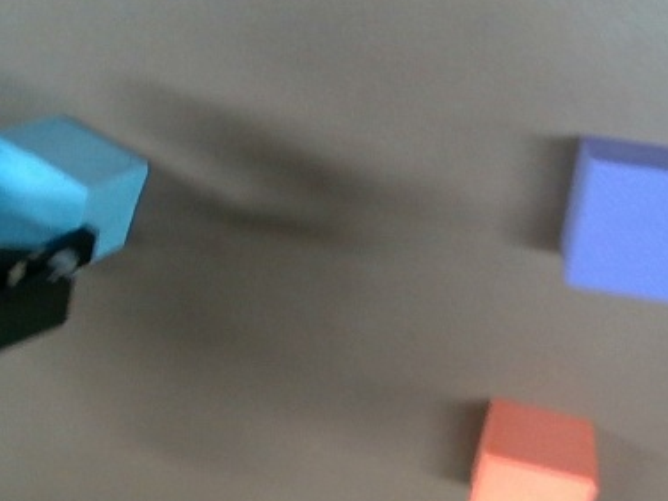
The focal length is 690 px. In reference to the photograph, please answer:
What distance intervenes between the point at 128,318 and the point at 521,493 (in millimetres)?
282

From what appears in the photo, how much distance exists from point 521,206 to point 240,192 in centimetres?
16.5

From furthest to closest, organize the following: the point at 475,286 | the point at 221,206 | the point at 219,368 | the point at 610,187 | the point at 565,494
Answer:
the point at 219,368
the point at 221,206
the point at 475,286
the point at 565,494
the point at 610,187

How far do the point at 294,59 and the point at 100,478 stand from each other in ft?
1.189

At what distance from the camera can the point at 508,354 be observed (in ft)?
1.340

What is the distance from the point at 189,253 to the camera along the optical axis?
44.7 centimetres

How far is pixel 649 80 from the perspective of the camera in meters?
0.336

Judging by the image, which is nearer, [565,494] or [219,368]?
[565,494]

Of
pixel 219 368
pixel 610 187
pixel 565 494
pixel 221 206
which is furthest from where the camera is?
pixel 219 368

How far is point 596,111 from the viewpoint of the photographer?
0.348 metres

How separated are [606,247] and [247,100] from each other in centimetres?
21.3

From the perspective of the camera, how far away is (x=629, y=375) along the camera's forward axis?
391mm

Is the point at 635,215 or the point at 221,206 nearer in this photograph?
the point at 635,215

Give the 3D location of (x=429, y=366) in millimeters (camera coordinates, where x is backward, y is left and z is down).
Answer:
(-427, -60, 74)

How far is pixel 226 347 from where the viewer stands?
46.5 centimetres

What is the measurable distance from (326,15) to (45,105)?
0.186 metres

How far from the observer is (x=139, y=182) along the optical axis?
1.397ft

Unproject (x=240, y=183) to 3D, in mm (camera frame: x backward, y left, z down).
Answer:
(-420, 55, -39)

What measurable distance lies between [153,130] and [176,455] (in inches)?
9.47

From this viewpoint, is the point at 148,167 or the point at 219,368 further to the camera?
the point at 219,368

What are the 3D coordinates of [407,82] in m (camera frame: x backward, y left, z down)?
(-0.371, -0.040, -0.089)

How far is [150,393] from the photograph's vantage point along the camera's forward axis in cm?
49.8

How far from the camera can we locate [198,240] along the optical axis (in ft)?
1.449
